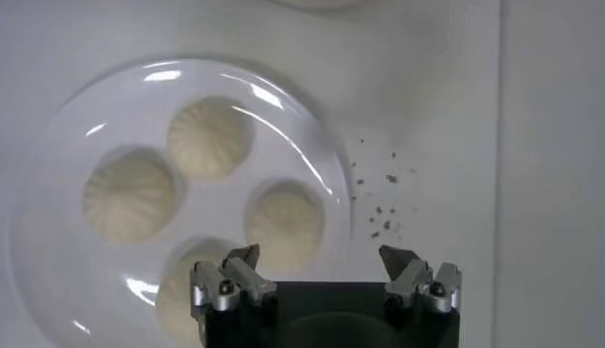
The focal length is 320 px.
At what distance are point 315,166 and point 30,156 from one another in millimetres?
267

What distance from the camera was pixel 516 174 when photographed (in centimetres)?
41.5

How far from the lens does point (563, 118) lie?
17.27 inches

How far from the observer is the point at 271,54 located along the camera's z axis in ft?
1.22

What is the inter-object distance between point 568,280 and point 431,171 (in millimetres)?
237

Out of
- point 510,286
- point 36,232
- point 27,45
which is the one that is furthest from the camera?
point 510,286

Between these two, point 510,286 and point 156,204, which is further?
point 510,286

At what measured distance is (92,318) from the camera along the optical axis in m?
0.29

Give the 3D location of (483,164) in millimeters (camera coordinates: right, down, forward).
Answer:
(236, -12, 409)

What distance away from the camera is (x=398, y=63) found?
40.2cm

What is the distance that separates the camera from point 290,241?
344mm

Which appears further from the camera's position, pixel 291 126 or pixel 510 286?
pixel 510 286

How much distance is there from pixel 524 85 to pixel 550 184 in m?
0.14

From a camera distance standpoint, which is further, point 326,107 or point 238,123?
point 326,107

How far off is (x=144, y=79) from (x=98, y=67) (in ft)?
0.20

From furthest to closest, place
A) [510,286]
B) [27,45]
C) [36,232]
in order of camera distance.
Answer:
[510,286]
[27,45]
[36,232]

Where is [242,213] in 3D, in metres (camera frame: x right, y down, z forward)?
(-0.063, 0.042, 0.337)

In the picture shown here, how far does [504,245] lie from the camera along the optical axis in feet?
1.32

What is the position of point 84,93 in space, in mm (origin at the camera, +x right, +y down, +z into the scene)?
(-205, -75, 300)

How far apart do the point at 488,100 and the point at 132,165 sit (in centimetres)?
44.1

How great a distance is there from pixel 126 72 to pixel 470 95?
408mm

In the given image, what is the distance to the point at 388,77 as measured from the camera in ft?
1.30

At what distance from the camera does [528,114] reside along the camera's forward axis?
16.83 inches
